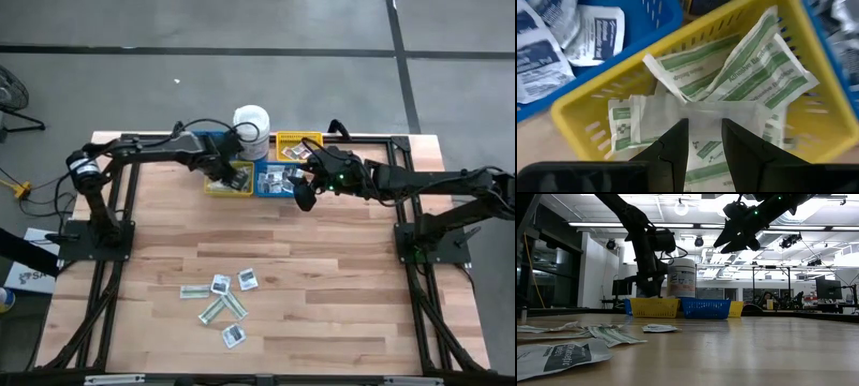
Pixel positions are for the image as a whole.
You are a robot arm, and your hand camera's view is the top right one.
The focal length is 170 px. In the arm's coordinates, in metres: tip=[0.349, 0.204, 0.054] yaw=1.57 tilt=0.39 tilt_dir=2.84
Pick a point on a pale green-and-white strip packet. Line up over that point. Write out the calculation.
Pale green-and-white strip packet: at (703, 115)
Spot straight below the gripper: (705, 127)
Error right in the picture: about -0.002 m
Error up in the picture: about 0.008 m
Picture right, in the arm's axes = (cos(yaw), sin(yaw)) = (cos(1.57), sin(1.57)) = (0.001, 1.000)
Picture up, in the arm's axes = (-sin(yaw), cos(yaw)) = (-1.000, 0.001)
Move = error right * picture right + error up * picture up = -0.002 * (0.001, 1.000) + 0.008 * (-1.000, 0.001) = (-0.008, -0.002) m
New position = tip + move = (0.349, 0.204) + (-0.008, -0.002) = (0.341, 0.202) m
Length of the move = sqrt((-0.008)^2 + (-0.002)^2) = 0.008 m
Already lined up (within 0.02 m)? 0.008 < 0.02, so yes
